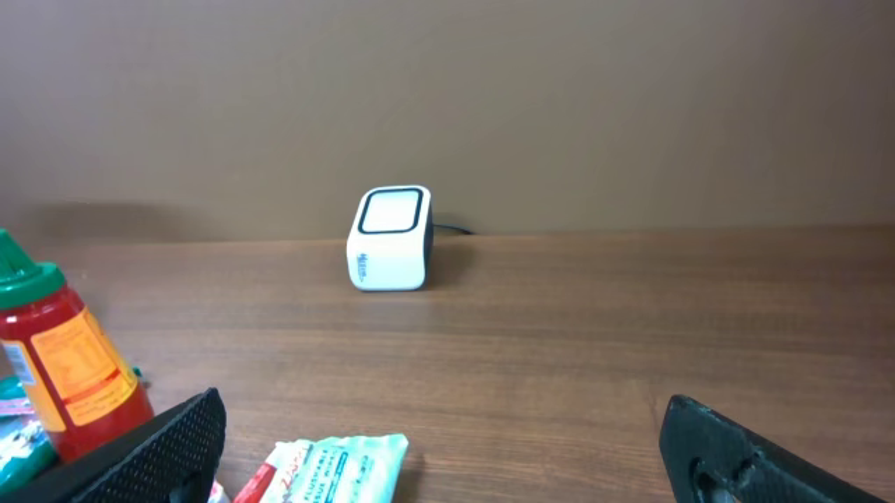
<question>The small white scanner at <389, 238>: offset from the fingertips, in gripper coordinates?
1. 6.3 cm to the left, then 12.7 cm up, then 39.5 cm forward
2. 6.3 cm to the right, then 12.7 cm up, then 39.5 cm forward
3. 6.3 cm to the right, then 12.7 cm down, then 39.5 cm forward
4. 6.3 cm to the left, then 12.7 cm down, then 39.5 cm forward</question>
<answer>4</answer>
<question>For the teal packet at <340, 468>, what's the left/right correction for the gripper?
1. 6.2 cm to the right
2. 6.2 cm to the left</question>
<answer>2</answer>
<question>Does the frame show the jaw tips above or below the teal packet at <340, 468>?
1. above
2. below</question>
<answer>1</answer>
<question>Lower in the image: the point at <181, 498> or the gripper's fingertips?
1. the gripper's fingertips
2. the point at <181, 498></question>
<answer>2</answer>
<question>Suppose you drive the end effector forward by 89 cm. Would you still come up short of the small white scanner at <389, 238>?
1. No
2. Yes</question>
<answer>1</answer>
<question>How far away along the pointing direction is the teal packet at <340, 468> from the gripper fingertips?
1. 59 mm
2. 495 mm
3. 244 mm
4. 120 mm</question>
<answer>4</answer>
